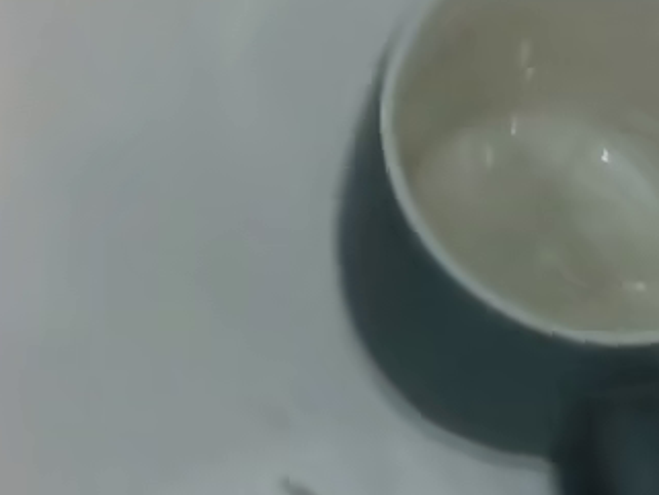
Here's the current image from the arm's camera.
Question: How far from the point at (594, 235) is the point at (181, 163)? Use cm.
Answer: 10.4

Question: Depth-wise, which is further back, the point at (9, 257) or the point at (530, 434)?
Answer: point at (9, 257)

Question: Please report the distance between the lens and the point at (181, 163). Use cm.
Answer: 31.4

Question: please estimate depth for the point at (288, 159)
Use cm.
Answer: 31.4

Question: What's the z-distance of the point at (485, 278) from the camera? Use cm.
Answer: 30.4

